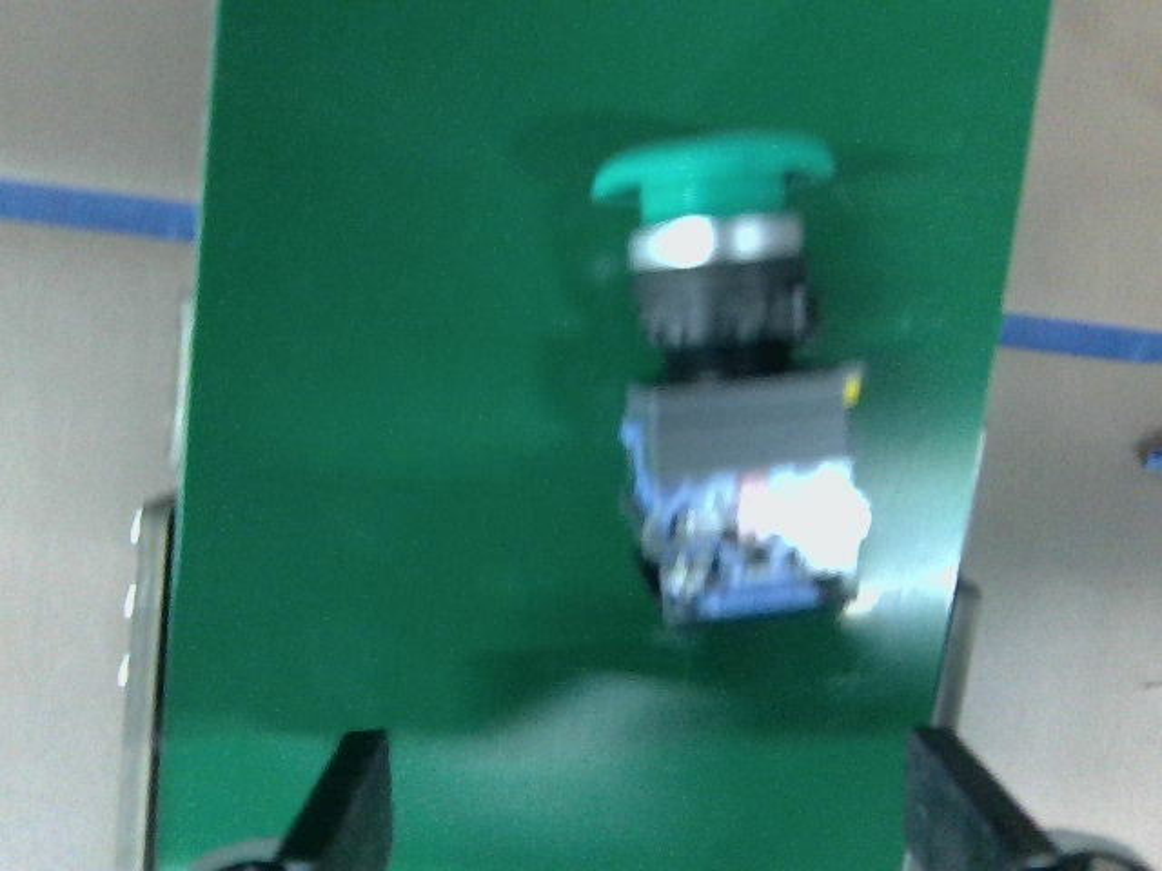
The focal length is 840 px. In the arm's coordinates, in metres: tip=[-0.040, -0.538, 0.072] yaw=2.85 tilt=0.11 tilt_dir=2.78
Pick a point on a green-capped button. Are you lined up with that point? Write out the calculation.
Green-capped button: pixel (736, 452)
Spot straight below the gripper: (648, 733)
Error right in the image: about 0.011 m
Error up in the image: about 0.058 m
Image right, in the arm's axes = (cos(yaw), sin(yaw)) = (cos(2.85), sin(2.85)) = (-0.958, 0.287)
Image up, in the arm's axes = (-sin(yaw), cos(yaw)) = (-0.287, -0.958)
Move = error right * image right + error up * image up = 0.011 * (-0.958, 0.287) + 0.058 * (-0.287, -0.958) = (-0.027, -0.052) m
New position = tip + move = (-0.040, -0.538) + (-0.027, -0.052) = (-0.067, -0.590) m
Length of the move = sqrt((-0.027)^2 + (-0.052)^2) = 0.059 m
Lined up (within 0.02 m)? 0.059 >= 0.02, so no
